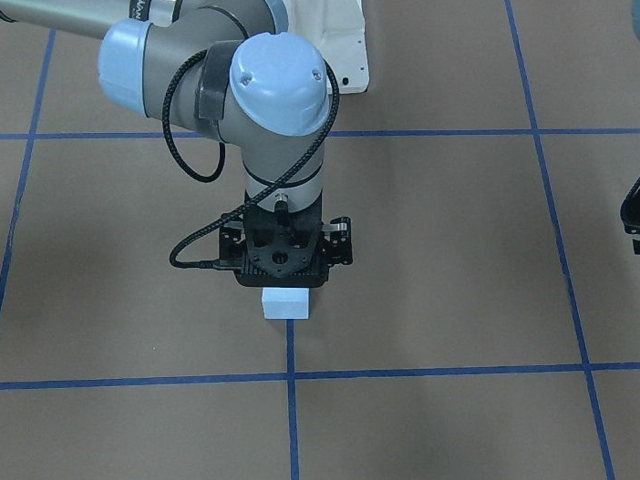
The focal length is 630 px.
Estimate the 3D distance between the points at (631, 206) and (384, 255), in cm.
36.7
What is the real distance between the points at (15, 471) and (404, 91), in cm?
80.0
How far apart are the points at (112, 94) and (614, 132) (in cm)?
82.1
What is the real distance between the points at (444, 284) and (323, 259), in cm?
25.2
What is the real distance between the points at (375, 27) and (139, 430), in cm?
77.3
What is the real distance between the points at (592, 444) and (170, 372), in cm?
55.7
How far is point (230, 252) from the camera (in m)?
0.70
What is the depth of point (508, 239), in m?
0.94
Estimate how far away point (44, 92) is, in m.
1.01
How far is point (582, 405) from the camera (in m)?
0.84
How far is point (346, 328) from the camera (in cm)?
86.7
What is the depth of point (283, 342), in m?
0.85
